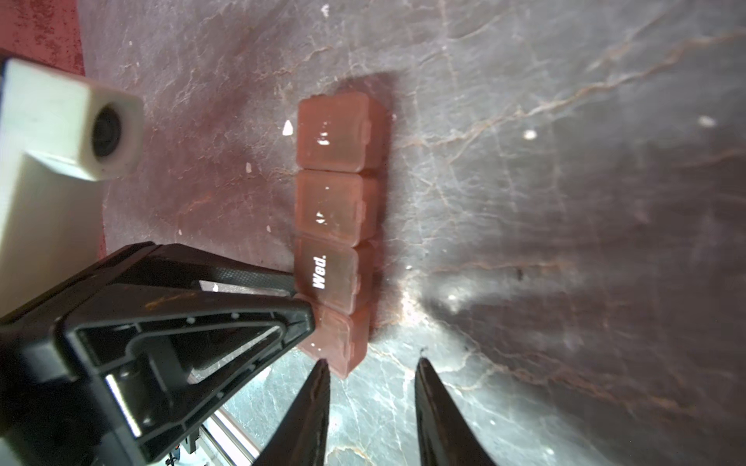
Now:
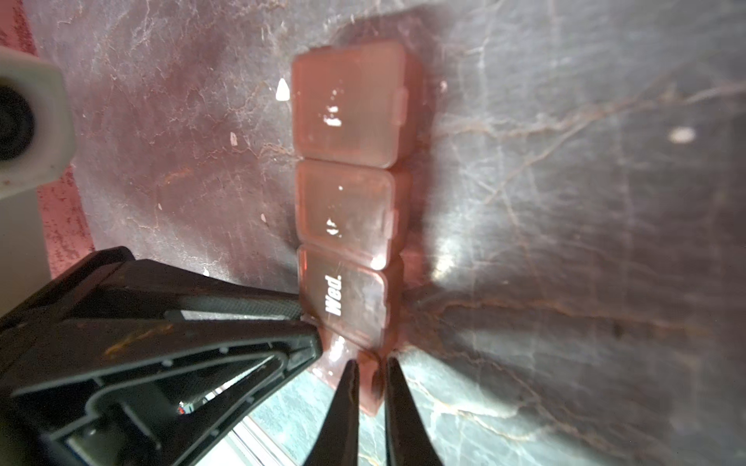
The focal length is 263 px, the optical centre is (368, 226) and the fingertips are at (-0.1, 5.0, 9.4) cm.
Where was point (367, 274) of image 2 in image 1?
[344, 252]
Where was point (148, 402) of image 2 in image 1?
[167, 363]
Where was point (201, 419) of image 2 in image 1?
[207, 384]
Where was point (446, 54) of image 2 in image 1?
[394, 97]
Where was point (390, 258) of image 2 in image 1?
[360, 238]
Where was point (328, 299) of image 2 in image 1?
[315, 276]
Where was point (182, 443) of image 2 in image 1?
[191, 401]
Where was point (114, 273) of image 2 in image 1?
[157, 249]
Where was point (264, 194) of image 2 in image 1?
[270, 209]
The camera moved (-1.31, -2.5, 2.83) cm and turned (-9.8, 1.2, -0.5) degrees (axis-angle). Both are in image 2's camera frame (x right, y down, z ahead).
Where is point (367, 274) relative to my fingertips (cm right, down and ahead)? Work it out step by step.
Same point in image 1: (344, 252)
Lens distortion: small
Without the rotation = (344, 252) rotated by (9.8, -1.2, 0.5) degrees = (338, 207)
Disparity in y = 207 - 274 = -67 px
Pixels from centre = 207 - 226 = -19 px
Depth = (focal length · move down - pixels from centre · move ahead) / disparity = (263 · (-2.5) - (-19) · 2.83) / (-67) = (-657.5 - (-53.77)) / (-67) = -603.73 / (-67) = 9.0 cm
Right of the camera ≈ -0.1 cm
Down from the camera ≈ 1.5 cm
Offset = (right, down, depth) - fingertips = (-0.1, 1.5, 9.0) - (-0.1, 5.0, 9.4) = (0.0, -3.5, -0.4) cm
Is that point where the fingertips would close? no
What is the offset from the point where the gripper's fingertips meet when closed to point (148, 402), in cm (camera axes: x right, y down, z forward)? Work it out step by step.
Same point in image 1: (167, 363)
Lens distortion: small
Without the rotation = (167, 363) rotated by (9.8, -1.2, 0.5) degrees = (172, 310)
Disparity in y = 310 - 402 = -92 px
Pixels from centre = 310 - 226 = 84 px
Depth = (focal length · move down - pixels from centre · move ahead) / disparity = (263 · (-2.5) - 84 · 2.83) / (-92) = (-657.5 - 237.72) / (-92) = -895.22 / (-92) = 9.7 cm
Right of the camera ≈ -8.2 cm
Down from the camera ≈ 6.2 cm
Offset = (right, down, depth) - fingertips = (-8.2, 6.2, 9.7) - (-0.1, 5.0, 9.4) = (-8.1, 1.2, 0.3) cm
Is that point where the fingertips would close? no
